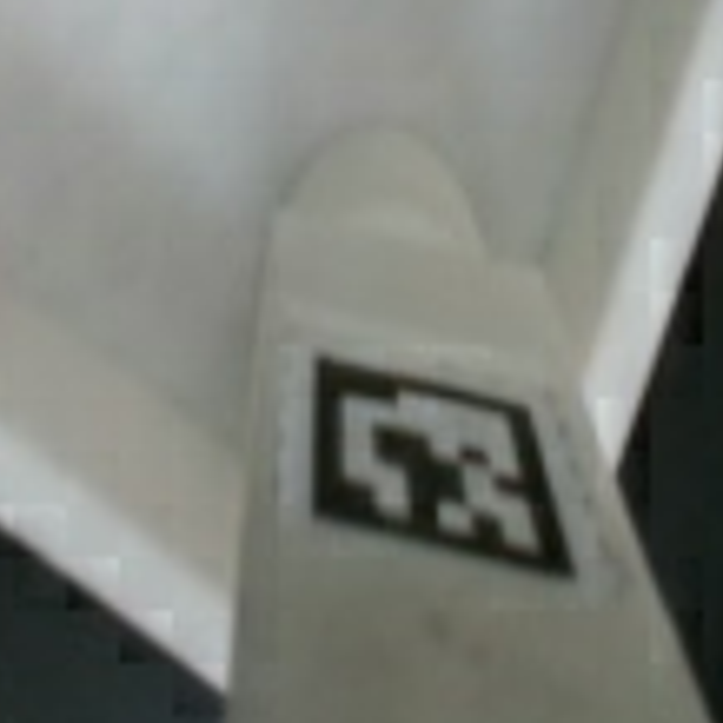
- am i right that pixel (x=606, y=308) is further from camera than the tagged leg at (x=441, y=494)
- yes
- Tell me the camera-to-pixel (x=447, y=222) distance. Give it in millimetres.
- roughly 136 millimetres
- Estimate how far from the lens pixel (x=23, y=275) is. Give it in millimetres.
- roughly 146 millimetres
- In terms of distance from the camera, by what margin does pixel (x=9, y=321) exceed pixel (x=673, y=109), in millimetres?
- roughly 21 millimetres
